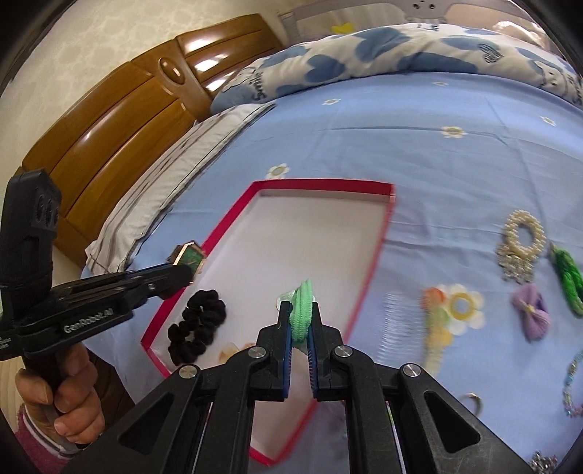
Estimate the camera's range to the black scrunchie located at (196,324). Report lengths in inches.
approx. 8.4 inches

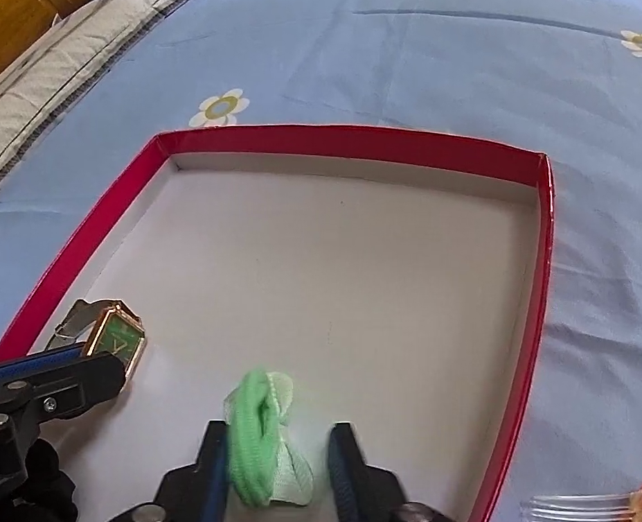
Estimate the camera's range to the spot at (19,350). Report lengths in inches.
approx. 6.7 inches

